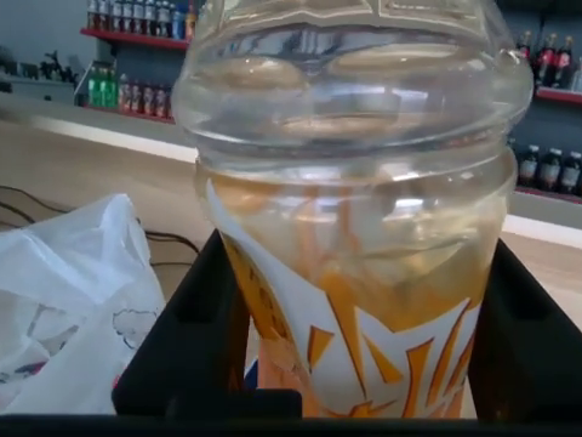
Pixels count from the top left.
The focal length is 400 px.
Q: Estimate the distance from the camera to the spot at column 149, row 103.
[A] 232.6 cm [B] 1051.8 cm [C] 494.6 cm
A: A
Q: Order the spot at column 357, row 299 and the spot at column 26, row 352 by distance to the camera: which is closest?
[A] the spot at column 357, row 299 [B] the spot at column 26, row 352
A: A
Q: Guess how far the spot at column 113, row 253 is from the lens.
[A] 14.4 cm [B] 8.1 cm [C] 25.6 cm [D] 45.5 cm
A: D
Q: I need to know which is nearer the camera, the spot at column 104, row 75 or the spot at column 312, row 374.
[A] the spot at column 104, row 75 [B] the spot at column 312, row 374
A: B
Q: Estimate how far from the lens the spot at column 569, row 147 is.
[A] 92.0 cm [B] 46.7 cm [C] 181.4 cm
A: C
